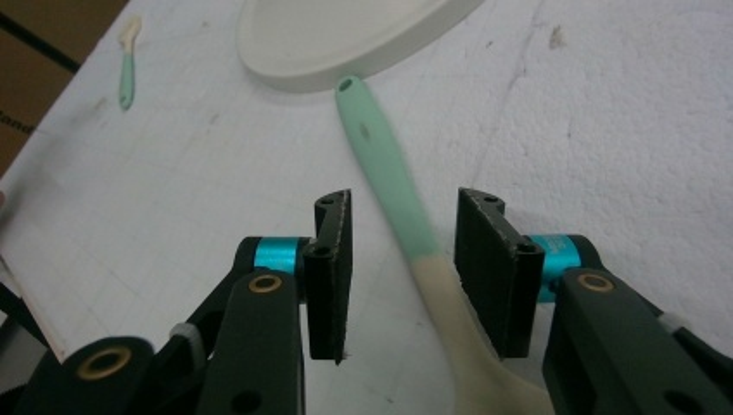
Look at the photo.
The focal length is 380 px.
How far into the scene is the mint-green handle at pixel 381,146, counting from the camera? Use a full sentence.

The mint-green handle at pixel 381,146 appears at a camera distance of 154 mm.

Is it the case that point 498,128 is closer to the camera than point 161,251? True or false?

true

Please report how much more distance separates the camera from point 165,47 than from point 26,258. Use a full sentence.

Compared with point 26,258, point 165,47 is farther from the lens by 54 mm.

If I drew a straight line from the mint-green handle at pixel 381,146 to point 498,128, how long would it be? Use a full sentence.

From the mint-green handle at pixel 381,146 to point 498,128 it is 47 mm.

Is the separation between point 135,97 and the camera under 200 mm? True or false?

false

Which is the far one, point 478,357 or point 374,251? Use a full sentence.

Out of point 478,357 and point 374,251, the one further from the camera is point 374,251.

